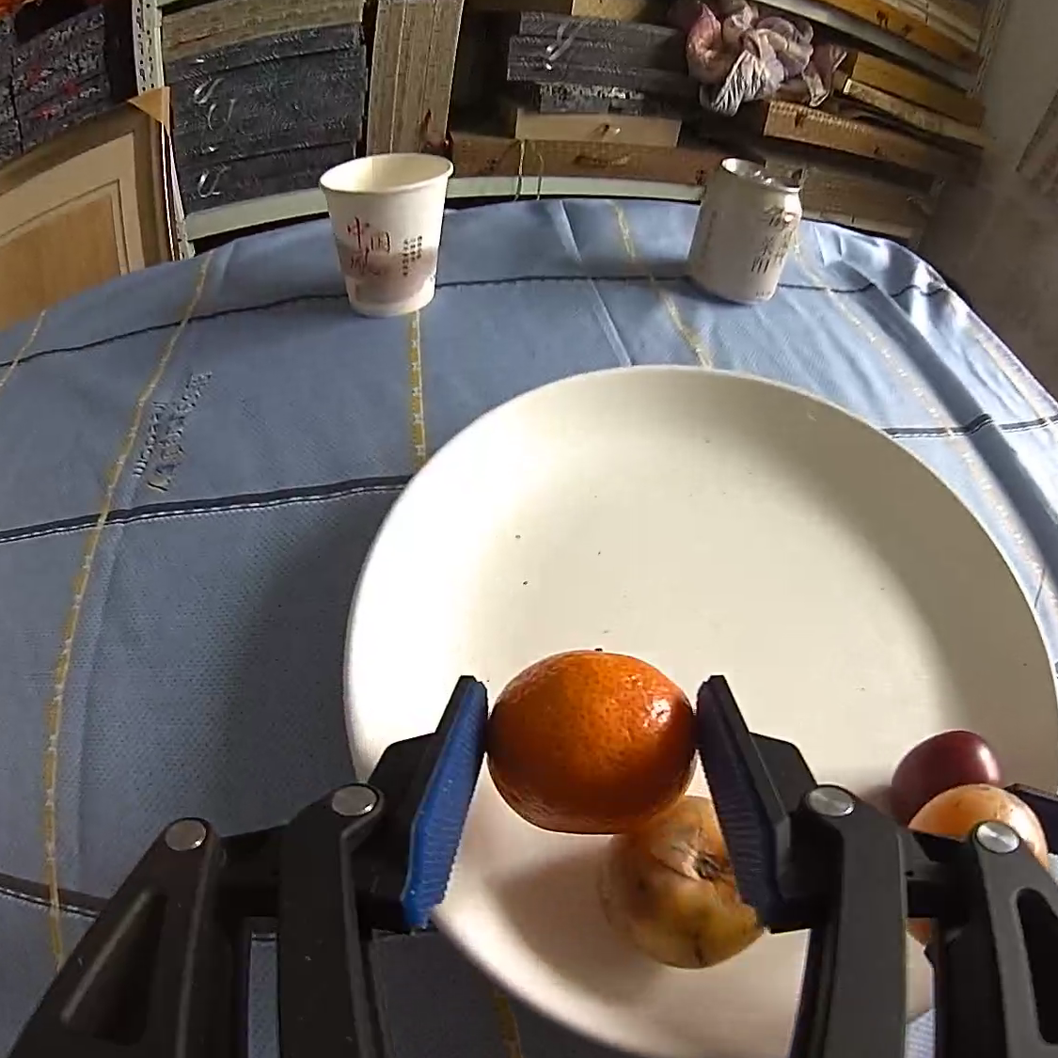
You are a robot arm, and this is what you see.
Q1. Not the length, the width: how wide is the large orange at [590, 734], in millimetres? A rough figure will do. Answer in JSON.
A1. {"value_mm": 42}

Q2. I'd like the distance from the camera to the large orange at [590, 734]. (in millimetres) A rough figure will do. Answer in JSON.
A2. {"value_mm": 107}

